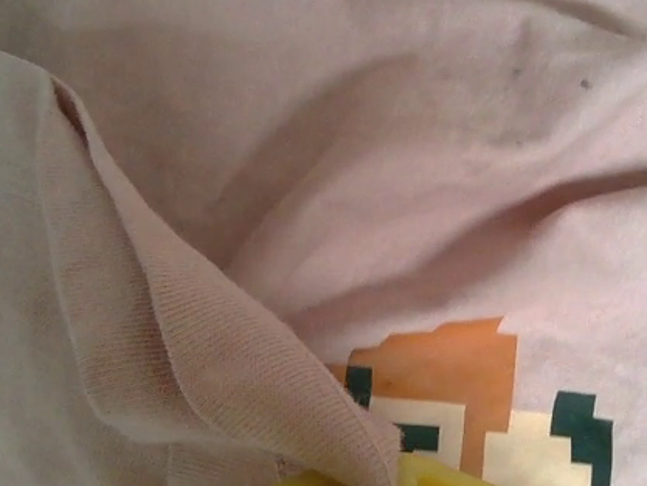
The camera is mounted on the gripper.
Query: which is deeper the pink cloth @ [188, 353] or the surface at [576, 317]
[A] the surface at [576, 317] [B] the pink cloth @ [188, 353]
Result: A
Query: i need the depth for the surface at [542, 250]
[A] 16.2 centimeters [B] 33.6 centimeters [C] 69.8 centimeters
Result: A
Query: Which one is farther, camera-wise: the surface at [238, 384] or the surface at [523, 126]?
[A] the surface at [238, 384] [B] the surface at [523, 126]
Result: B
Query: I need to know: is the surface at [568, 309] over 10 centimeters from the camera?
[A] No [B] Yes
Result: B
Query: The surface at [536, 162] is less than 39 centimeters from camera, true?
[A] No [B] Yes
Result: B
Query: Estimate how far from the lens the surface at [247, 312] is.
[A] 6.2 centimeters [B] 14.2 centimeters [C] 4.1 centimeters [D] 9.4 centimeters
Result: D
